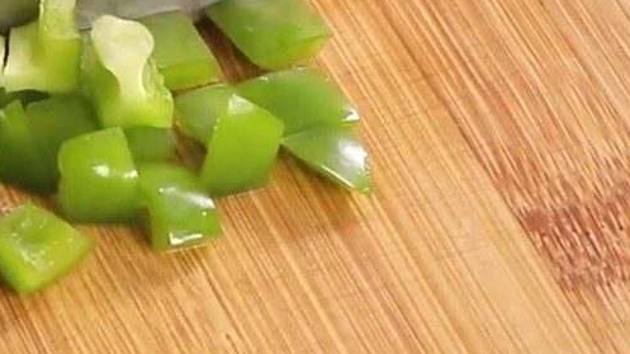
The estimated depth of the diced vegetable pile at pixel (x=81, y=127) from the camera is 31.0 cm.
